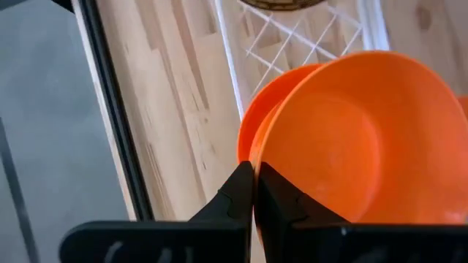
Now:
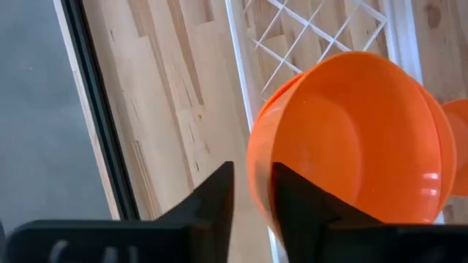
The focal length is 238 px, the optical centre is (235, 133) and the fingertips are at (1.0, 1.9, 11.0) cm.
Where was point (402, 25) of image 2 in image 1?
[376, 30]
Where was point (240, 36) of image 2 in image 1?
[233, 46]
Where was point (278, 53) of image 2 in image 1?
[268, 60]
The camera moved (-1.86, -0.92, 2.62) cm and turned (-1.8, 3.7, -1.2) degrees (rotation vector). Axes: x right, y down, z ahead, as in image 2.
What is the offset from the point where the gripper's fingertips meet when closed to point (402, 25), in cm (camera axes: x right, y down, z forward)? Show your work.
Same point in image 1: (376, 30)
Lens distortion: small
Corrected for the turn = (376, 30) rotated by (1.8, -3.7, 1.2) degrees = (360, 28)
Parallax in x = 360 − 402 = -42 px
Pixels from centre = 360 − 235 = 125 px
Depth = (focal length × move right − pixels from centre × move ahead) ÷ parallax = (238 × (-1.86) − 125 × 2.62) ÷ (-42) = (-442.68 − 327.5) ÷ (-42) = -770.18 ÷ (-42) = 18.3 cm
Right of the camera ≈ 13.0 cm
Down from the camera ≈ -8.5 cm
Offset = (right, down, depth) − fingertips = (13.0, -8.5, 18.3) − (1.0, 1.9, 11.0) = (12.0, -10.4, 7.3) cm
Would the fingertips close on that exact spot? no
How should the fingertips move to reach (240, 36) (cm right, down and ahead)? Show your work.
Same point in image 1: (233, 46)
Lens distortion: small
Corrected for the turn = (233, 46) rotated by (1.8, -3.7, 1.2) degrees = (219, 37)
Parallax in x = 219 − 240 = -21 px
Pixels from centre = 219 − 235 = -16 px
Depth = (focal length × move right − pixels from centre × move ahead) ÷ parallax = (238 × (-1.86) − (-16) × 2.62) ÷ (-21) = (-442.68 − (-41.92)) ÷ (-21) = -400.76 ÷ (-21) = 19.1 cm
Right of the camera = (x − centre x) × depth ÷ focal length = (240 − 235) × 19.1 ÷ 238 = 0.4 cm
Down from the camera = (y − centre y) × depth ÷ focal length = (36 − 133) × 19.1 ÷ 238 = -7.8 cm
Offset = (right, down, depth) − fingertips = (0.4, -7.8, 19.1) − (1.0, 1.9, 11.0) = (-0.6, -9.7, 8.1) cm
Would the fingertips close on that exact spot? no
